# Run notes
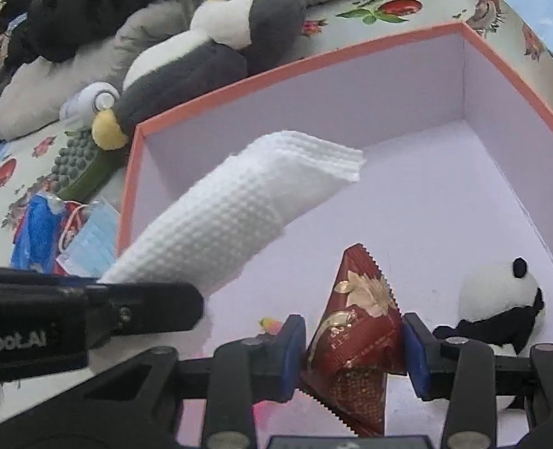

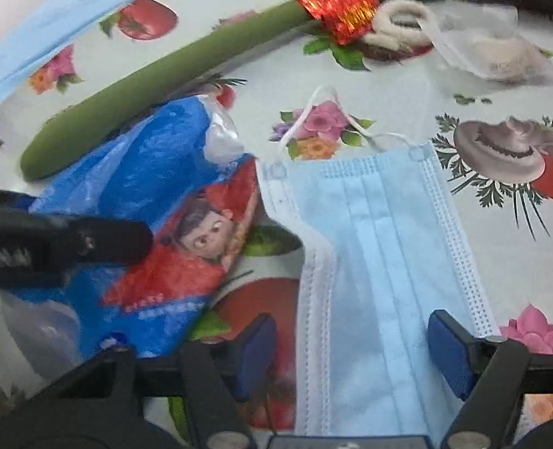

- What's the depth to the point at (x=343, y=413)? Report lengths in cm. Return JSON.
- {"value_cm": 14.3}
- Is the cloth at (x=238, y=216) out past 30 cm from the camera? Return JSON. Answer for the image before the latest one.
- {"value": false}
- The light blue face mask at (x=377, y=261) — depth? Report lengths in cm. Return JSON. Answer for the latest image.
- {"value_cm": 17.8}
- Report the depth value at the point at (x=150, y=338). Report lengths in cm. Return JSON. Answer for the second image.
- {"value_cm": 16.6}
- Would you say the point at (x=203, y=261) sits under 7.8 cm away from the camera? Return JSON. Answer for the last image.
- {"value": false}
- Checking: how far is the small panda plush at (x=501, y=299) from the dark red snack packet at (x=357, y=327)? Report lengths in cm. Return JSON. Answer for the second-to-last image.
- {"value_cm": 13.8}
